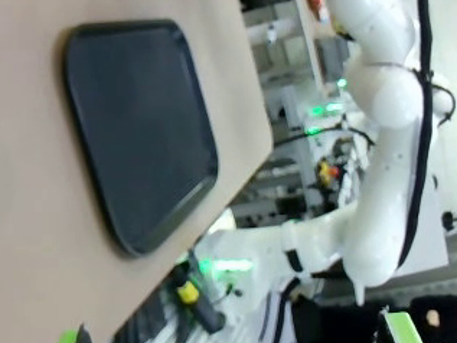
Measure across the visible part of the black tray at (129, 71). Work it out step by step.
Physical span ≈ 26.5 cm
Edge pixels: (113, 23), (174, 230)
Apparent span = √((174 − 113)² + (230 − 23)²) = 216 px
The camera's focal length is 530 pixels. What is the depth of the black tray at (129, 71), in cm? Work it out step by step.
Distance = focal length × physical span / apparent span = 530 × 26.5 / 216 = 65.0 cm
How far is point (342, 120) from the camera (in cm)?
247.0
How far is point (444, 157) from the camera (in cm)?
457.5
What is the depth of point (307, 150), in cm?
247.4
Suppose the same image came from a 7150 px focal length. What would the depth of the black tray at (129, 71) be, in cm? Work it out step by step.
Distance = focal length × physical span / apparent span = 7150 × 26.5 / 216 = 877.2 cm
